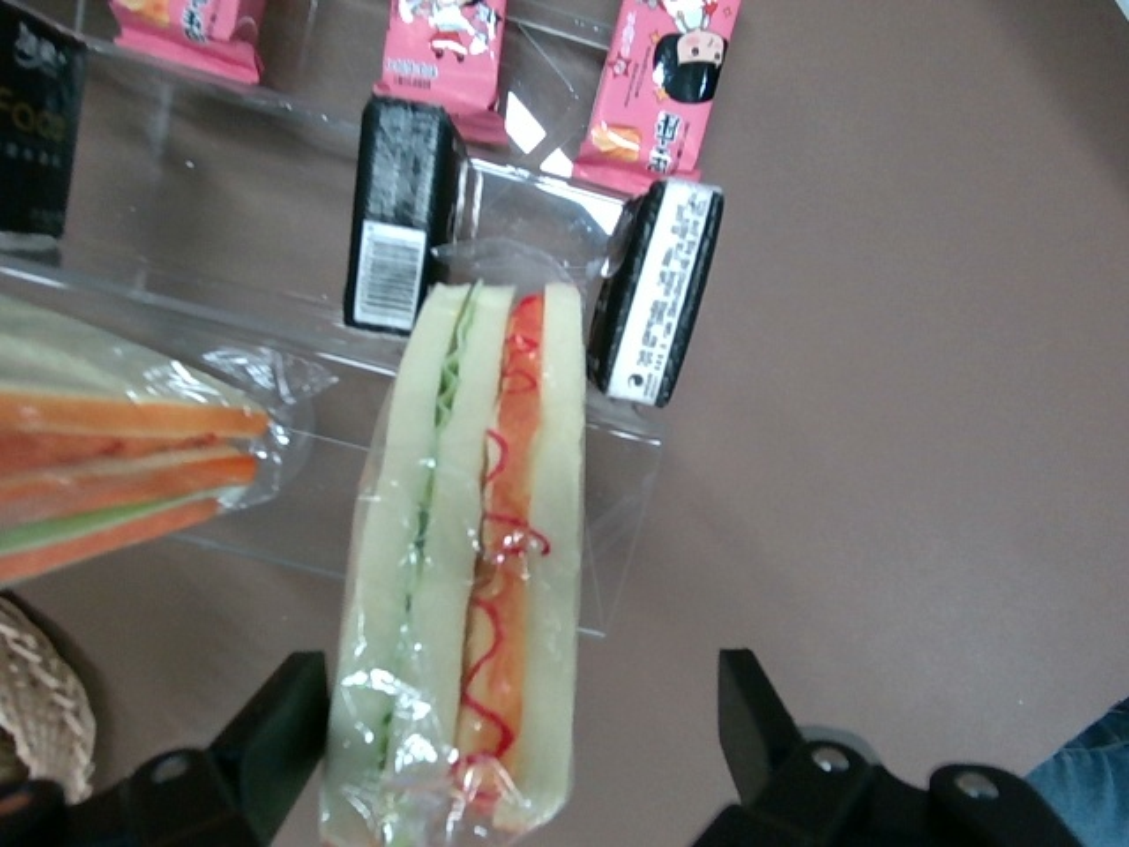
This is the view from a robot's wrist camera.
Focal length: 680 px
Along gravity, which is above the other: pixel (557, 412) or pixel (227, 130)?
pixel (557, 412)
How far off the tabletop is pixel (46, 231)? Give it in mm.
about 106 millimeters
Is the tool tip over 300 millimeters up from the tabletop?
no
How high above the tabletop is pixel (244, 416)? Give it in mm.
about 158 millimeters
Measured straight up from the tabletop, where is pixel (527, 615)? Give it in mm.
about 222 millimeters
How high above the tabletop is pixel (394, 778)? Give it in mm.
about 247 millimeters
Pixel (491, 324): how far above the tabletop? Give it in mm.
about 166 millimeters
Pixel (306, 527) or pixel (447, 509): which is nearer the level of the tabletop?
pixel (306, 527)
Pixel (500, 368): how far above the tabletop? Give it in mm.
about 177 millimeters
